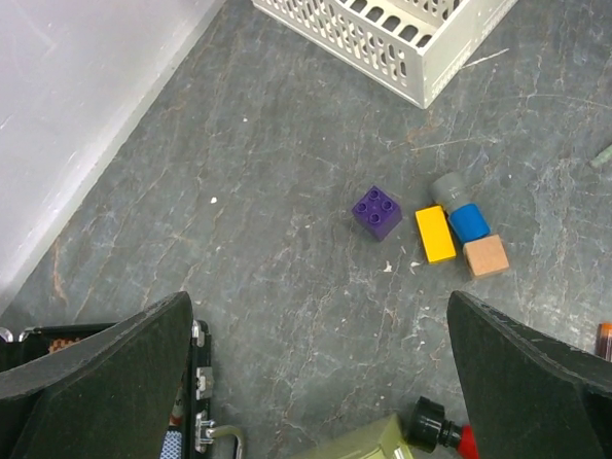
**Question:** Suppose a robot must pull the yellow block at column 431, row 216, not push it, so it lines up with the image centre. Which side of the yellow block at column 431, row 216 should the gripper hold, left or right? Return JSON.
**Answer:** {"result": "left"}

**Question:** Suppose the tan wooden block at column 482, row 251 and the purple brick at column 376, row 211 swapped spots. In the image, which side of the purple brick at column 376, row 211 would the tan wooden block at column 482, row 251 then be on: left or right? Return JSON.
**Answer:** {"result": "left"}

**Question:** If I slice the image with a vertical cut through the gripper, which piece, left or right, would contain the tan wooden block at column 482, row 251? Return JSON.
**Answer:** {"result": "right"}

**Question:** After giving the photo a quarter turn to the left, is the gripper below or above the yellow block at column 431, row 216? Return JSON.
**Answer:** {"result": "below"}

